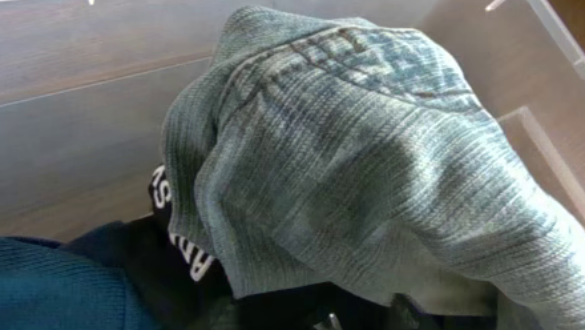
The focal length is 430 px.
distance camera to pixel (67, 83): 6.8 in
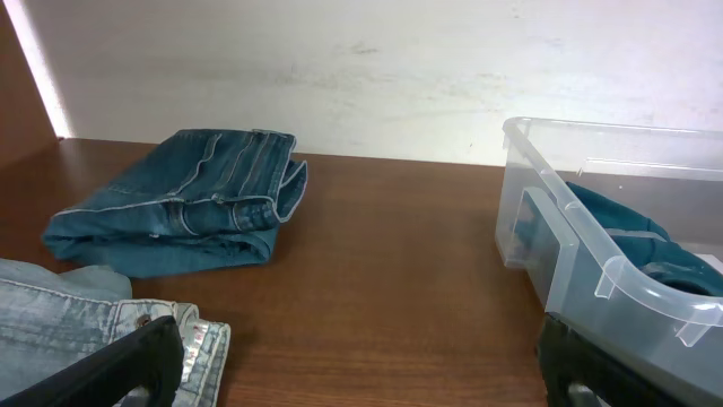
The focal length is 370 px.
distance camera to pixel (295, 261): 15.2 in
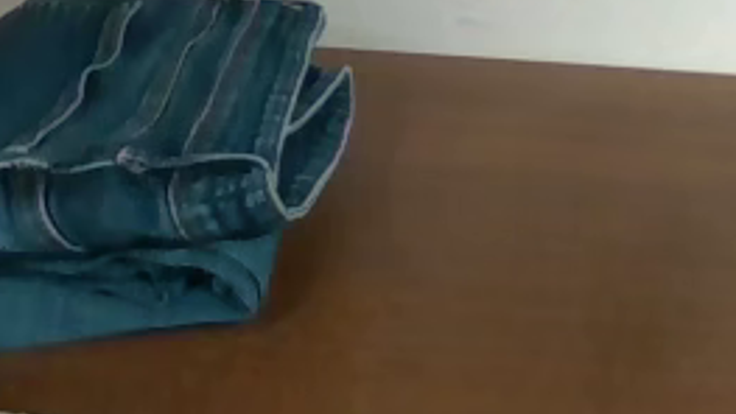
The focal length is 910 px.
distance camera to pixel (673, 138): 20.4 in
